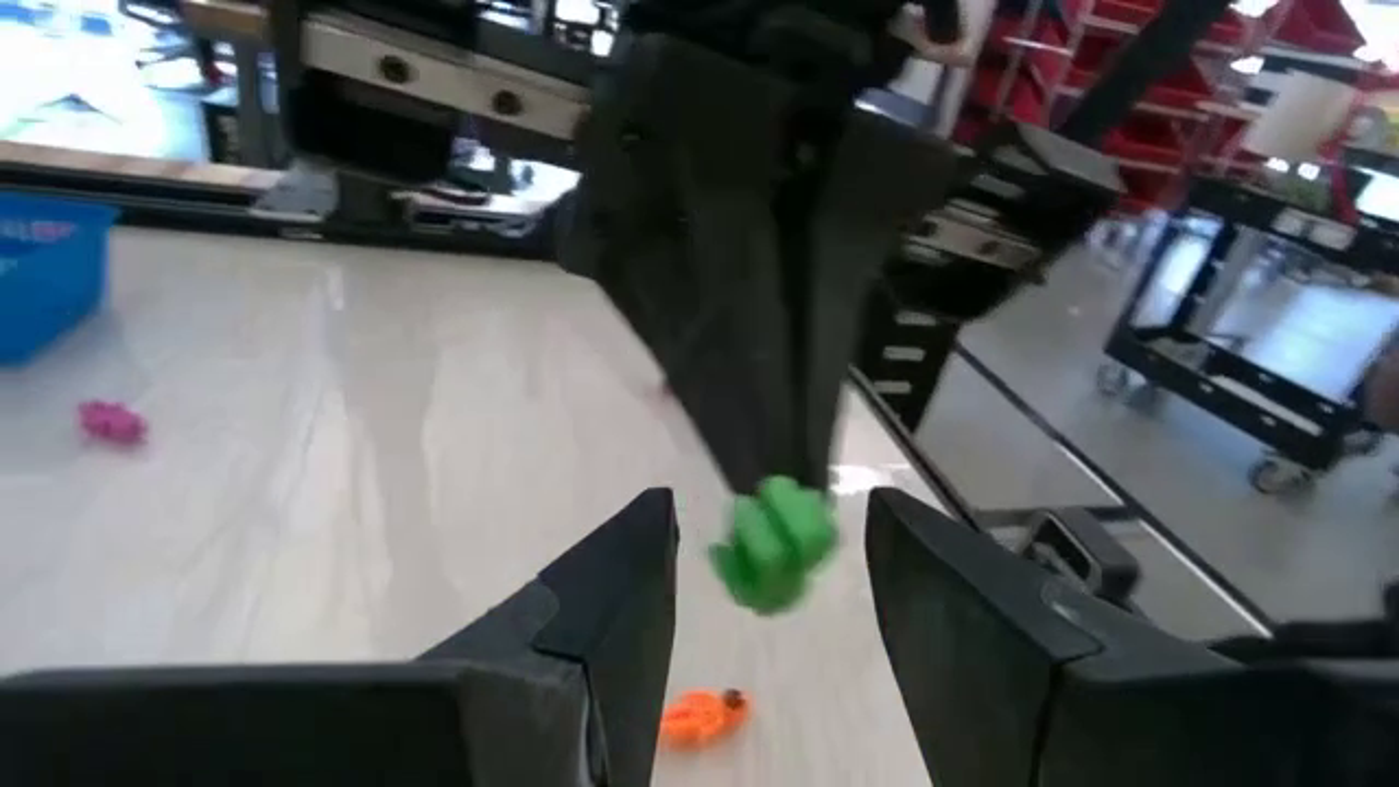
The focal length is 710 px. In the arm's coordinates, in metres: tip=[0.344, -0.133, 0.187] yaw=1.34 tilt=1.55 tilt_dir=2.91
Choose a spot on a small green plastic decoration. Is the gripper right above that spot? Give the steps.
Small green plastic decoration: pixel (779, 545)
Where the gripper would land: (770, 523)
Gap right in the picture ≈ -0.002 m
Gap up in the picture ≈ -0.015 m
Picture right, in the arm's axes = (cos(yaw), sin(yaw)) = (cos(1.34), sin(1.34)) = (0.229, 0.973)
Picture up, in the arm's axes = (-sin(yaw), cos(yaw)) = (-0.973, 0.229)
Move = gap right × picture right + gap up × picture up = -0.002 × (0.229, 0.973) + (-0.015) × (-0.973, 0.229) = (0.014, -0.005) m
Target = tip + move = (0.344, -0.133) + (0.014, -0.005) = (0.358, -0.138) m
Distance to move = √(0.014² + (-0.005)²) = 0.015 m
Lined up (within 0.02 m)? 0.015 < 0.02, so yes
